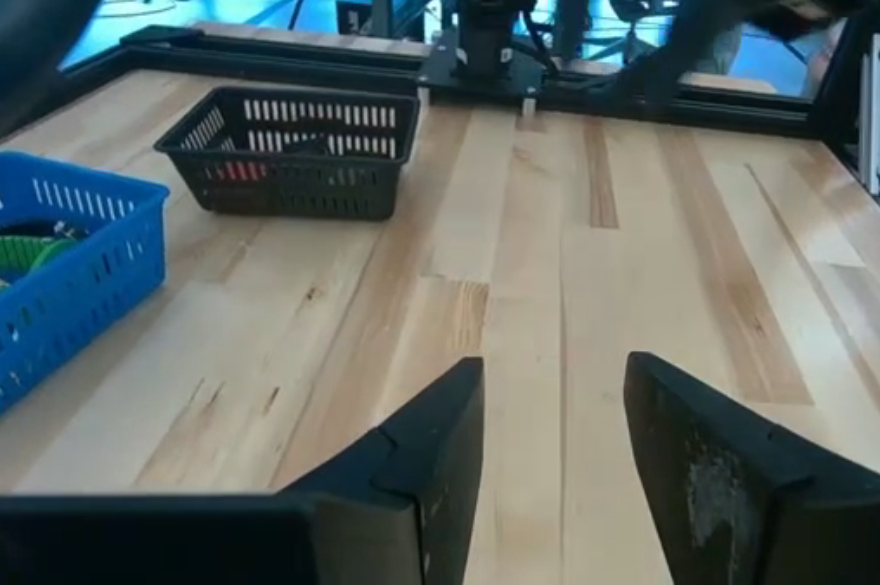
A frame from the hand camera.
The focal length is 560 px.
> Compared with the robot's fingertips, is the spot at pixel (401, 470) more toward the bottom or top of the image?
The spot at pixel (401, 470) is closer to the bottom edge than the robot's fingertips.
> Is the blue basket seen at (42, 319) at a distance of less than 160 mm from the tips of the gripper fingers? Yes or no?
No.
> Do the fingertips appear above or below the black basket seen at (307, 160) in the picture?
In the picture, the fingertips are below the black basket seen at (307, 160).
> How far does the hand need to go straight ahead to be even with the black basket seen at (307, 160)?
252 mm forward.
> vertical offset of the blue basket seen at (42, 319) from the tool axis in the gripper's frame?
It's 45 mm down.
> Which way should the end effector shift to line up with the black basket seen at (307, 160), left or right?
Should be left.
